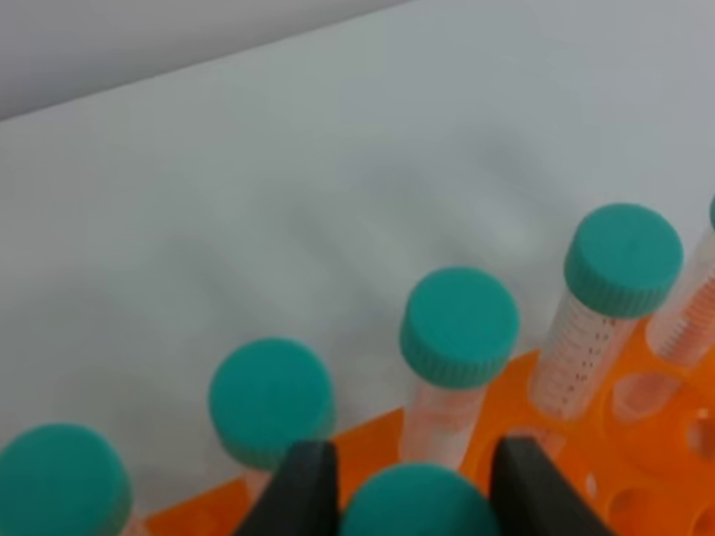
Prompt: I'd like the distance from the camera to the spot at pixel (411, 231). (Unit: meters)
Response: The depth is 0.329 m.

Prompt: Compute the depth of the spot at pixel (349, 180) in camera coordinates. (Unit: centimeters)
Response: Roughly 34.1 cm from the viewpoint.

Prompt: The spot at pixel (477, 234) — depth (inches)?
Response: Its depth is about 12.9 in.

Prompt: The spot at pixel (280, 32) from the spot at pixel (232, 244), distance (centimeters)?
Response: Approximately 10.9 cm.

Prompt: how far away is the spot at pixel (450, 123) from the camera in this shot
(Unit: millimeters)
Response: The depth is 358 mm.

